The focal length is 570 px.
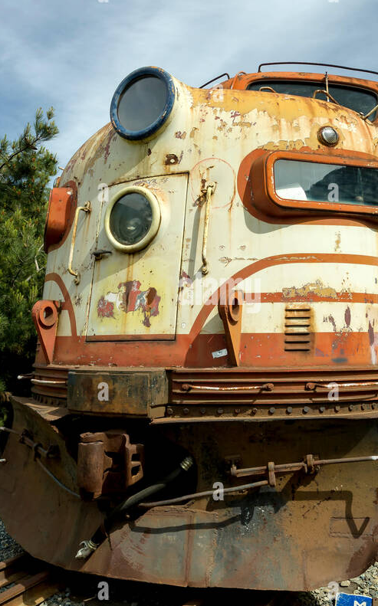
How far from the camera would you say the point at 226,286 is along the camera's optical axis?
413 centimetres

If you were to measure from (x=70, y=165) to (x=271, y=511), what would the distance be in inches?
147

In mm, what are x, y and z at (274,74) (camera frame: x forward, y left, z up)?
(5628, -844, 2226)

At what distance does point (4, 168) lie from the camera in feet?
32.1

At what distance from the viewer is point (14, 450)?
549 cm

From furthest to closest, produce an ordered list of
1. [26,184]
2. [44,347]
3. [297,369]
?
1. [26,184]
2. [44,347]
3. [297,369]

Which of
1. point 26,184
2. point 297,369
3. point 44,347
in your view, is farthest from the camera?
point 26,184

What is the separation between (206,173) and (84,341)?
1.68 meters

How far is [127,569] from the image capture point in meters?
4.08

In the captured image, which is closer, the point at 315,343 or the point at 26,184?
the point at 315,343

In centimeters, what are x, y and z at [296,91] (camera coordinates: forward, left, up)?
(566, -106, 208)

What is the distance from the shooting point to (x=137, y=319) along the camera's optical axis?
4448 millimetres

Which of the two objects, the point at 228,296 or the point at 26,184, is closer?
the point at 228,296

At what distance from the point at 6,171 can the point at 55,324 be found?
5559mm

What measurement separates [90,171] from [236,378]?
2.47m

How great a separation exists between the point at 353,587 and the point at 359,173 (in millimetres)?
3302

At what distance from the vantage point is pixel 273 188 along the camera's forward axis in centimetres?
415

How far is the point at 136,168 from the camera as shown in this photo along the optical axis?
4773mm

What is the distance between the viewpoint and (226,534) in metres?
4.01

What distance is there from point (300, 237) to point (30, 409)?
259 centimetres

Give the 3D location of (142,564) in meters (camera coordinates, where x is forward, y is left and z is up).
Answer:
(4.06, 0.33, -1.89)

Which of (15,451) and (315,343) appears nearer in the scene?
(315,343)

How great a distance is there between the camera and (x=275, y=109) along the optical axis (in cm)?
451
